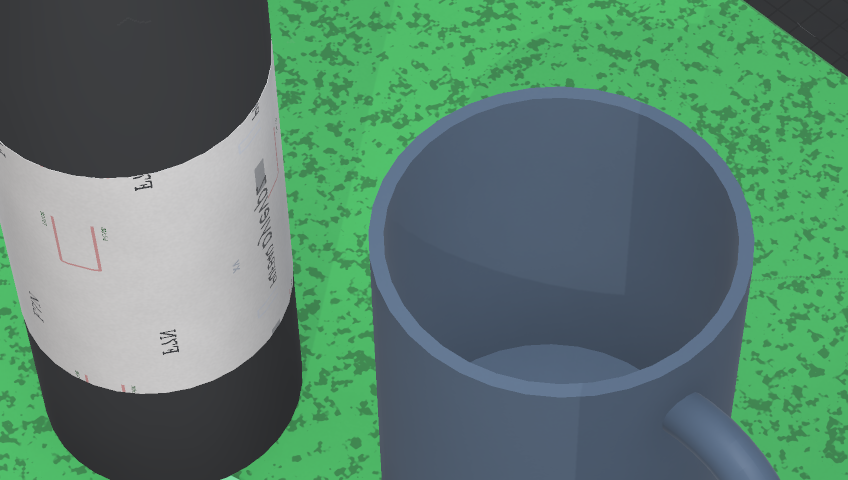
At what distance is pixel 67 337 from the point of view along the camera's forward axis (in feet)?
1.823

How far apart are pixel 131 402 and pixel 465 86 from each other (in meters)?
0.143

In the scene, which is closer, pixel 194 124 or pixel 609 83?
pixel 194 124

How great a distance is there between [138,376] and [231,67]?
0.091 meters

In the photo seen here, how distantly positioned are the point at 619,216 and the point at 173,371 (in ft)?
0.330

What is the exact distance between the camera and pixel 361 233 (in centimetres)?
64.1

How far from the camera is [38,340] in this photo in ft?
1.869

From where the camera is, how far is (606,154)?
1.817 ft

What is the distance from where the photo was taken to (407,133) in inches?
25.94

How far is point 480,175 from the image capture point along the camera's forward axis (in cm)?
55.7

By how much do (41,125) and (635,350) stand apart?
0.169 meters

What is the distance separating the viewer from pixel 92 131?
493mm

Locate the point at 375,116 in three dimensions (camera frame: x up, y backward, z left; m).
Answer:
(0.031, -0.662, 0.012)

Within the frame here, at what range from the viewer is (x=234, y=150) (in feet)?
1.689

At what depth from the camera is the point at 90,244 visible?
523mm

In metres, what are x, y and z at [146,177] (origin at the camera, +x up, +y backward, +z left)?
(0.012, -0.506, 0.053)

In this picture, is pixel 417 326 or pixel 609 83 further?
pixel 609 83

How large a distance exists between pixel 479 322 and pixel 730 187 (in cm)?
9.2

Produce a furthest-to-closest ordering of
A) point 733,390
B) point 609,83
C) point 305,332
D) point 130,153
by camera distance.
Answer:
point 609,83 > point 305,332 > point 733,390 > point 130,153

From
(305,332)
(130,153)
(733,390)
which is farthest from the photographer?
(305,332)

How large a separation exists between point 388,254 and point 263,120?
1.53 inches

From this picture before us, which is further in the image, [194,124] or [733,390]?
[733,390]

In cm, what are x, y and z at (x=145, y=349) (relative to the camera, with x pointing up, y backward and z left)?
(-2.3, -55.1, 5.8)
